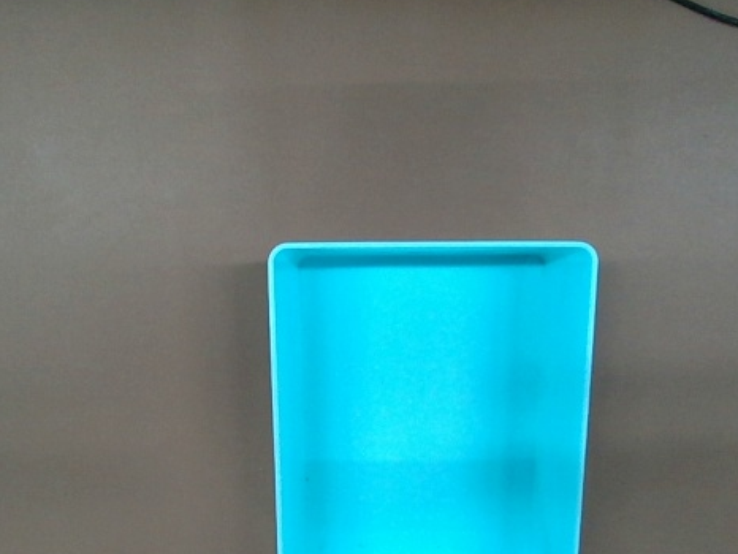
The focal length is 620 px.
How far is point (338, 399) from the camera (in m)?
0.566
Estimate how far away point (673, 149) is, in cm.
52.3
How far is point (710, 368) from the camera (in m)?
0.554
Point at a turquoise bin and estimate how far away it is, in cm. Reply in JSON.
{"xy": [431, 363], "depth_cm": 55.8}
